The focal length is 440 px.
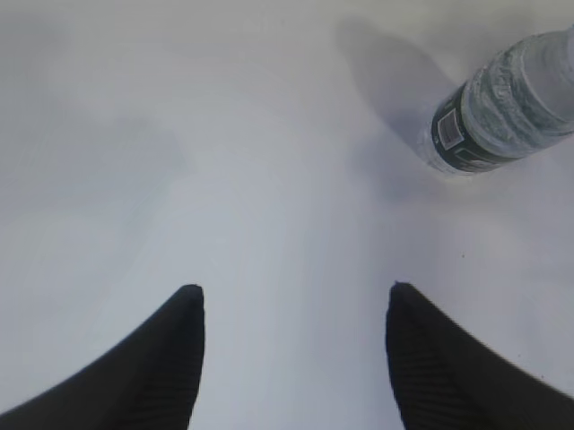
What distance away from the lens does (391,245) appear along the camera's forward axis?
332 mm

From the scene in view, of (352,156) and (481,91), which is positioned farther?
(352,156)

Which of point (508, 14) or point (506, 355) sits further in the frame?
point (508, 14)

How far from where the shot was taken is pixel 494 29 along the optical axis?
0.35 m

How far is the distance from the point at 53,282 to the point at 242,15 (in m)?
0.25

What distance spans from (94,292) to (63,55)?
18.2 centimetres

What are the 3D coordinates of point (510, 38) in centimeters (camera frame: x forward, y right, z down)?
(35.2, 17.7, -12.9)

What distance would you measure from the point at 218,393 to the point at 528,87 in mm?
274

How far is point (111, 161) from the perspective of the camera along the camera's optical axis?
1.098ft

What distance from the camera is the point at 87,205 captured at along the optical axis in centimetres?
33.1

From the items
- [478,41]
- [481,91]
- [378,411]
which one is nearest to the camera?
[481,91]

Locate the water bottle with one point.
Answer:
(502,102)

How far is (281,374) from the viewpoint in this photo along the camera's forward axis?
0.32m

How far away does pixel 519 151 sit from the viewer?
24.9cm

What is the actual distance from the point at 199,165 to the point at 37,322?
162 mm

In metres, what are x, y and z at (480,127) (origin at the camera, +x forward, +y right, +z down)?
(0.252, 0.109, -0.042)

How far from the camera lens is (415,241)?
1.092 ft

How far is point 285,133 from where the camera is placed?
340 millimetres
